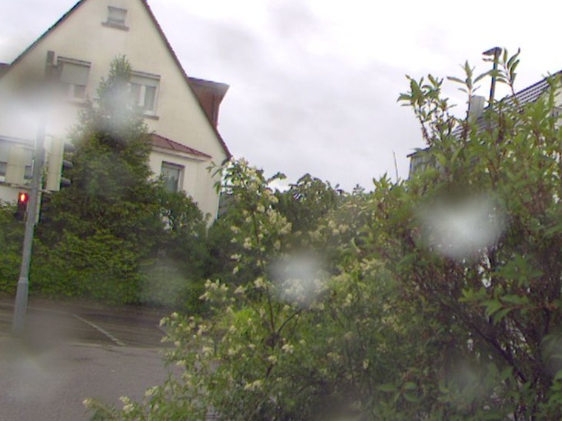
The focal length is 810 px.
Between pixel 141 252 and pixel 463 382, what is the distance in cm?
2359

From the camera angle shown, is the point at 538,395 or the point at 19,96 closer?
the point at 538,395

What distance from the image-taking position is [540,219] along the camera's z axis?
214cm

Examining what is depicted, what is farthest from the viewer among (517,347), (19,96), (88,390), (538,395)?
(19,96)

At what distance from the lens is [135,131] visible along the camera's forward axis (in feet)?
87.0

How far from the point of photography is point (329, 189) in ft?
134

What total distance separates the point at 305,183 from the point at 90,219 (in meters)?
17.2

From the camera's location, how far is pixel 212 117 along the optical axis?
29953mm

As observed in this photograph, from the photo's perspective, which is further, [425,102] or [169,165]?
[169,165]

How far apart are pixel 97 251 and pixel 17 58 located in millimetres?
7263

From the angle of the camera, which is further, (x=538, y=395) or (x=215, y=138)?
(x=215, y=138)

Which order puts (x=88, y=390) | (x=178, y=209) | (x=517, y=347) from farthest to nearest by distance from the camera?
(x=178, y=209), (x=88, y=390), (x=517, y=347)

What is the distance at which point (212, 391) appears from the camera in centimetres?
873

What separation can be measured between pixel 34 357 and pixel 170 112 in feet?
63.2

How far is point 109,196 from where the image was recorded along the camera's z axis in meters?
25.5

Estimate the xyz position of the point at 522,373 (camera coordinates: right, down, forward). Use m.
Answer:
(0.75, 0.49, 2.43)

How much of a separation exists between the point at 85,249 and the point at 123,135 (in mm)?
3590

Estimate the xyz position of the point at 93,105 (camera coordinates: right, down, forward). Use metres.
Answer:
(-6.14, -3.28, 28.41)

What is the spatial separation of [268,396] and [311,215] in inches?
1233

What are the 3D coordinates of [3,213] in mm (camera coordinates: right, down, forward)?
(-8144, 143, 25300)

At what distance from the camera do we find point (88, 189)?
82.9ft

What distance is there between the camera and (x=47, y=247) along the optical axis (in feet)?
83.8

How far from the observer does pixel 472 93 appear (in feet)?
8.40
